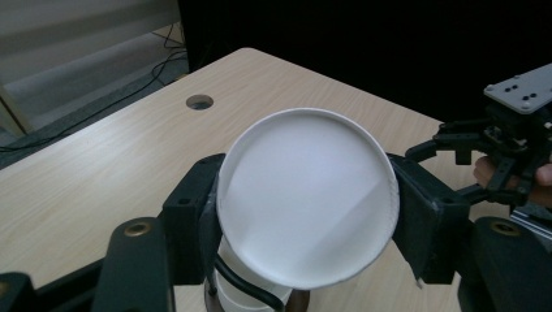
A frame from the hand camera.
(1) How far off is the white paper cup seen at <307, 195> from the spot at <89, 39> in inches? Roughly is fine.
Solution: 63 inches
(2) How far off is the spot at <307, 298> from the spot at <26, 129> in inches? Roughly is fine.
Solution: 70 inches
(3) How far off is the spot at <525, 180> from the spot at <158, 65> in inches? Roughly is fine.
Solution: 81 inches
(4) How far off is the spot at <107, 55> from the spot at <155, 143> in inches? Roughly is fine.
Solution: 63 inches
(5) Tell me the distance between the camera and the spot at <89, 39>. [inches] Roughly is fine.
Solution: 52 inches or so.
(6) Give the depth of the spot at <525, 180> relative to the camera. [inches] Roughly is fine.
Solution: I'd estimate 11 inches.
